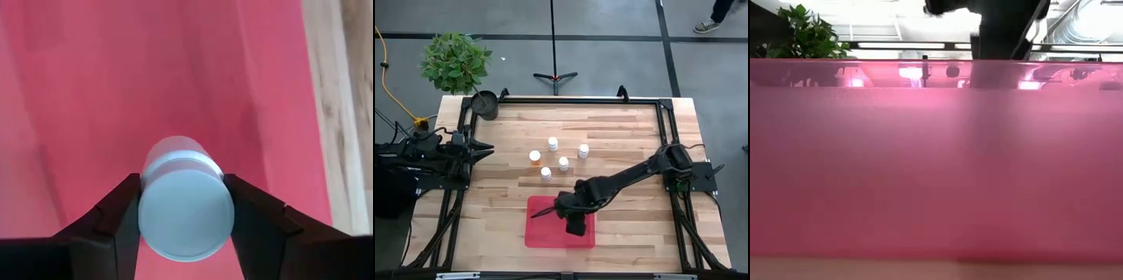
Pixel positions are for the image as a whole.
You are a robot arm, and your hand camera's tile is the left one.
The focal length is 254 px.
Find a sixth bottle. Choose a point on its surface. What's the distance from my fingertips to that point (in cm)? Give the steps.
Where the fingertips would meet: pixel (185, 183), depth ≈ 10.9 cm
Sixth bottle: pixel (182, 198), depth ≈ 8.9 cm
Forward = object depth - fingertip depth = 8.9 - 10.9 = -2.0 cm
Right of the fingertips ≈ -0.3 cm
Down from the fingertips ≈ 0.2 cm
Total distance = sqrt(forward^2 + right^2 + down^2) = sqrt((-2.0)^2 + (-0.3)^2 + 0.2^2) = 2.0 cm
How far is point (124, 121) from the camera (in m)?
0.187
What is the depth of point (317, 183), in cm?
17.5
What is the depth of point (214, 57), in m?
0.172
